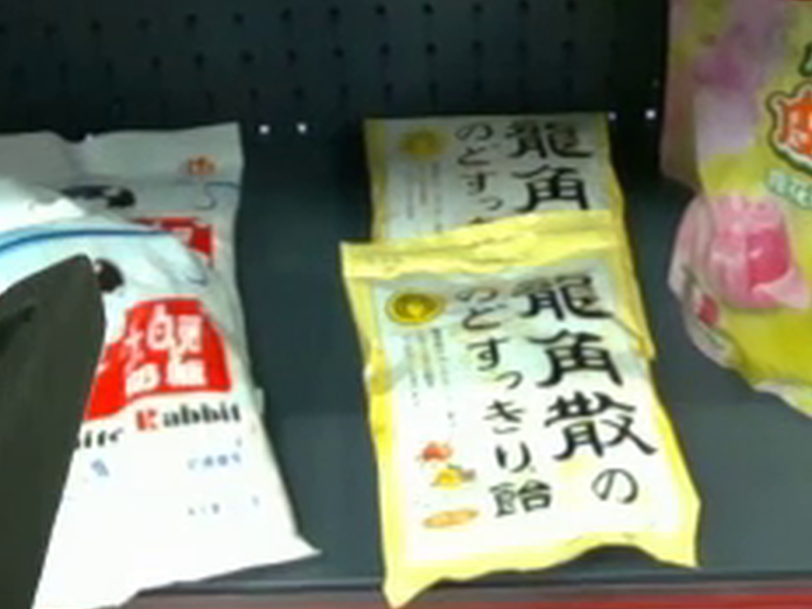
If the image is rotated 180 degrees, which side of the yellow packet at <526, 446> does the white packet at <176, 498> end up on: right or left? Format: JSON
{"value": "right"}
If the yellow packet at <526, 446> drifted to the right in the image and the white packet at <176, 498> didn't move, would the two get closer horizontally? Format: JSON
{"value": "no"}
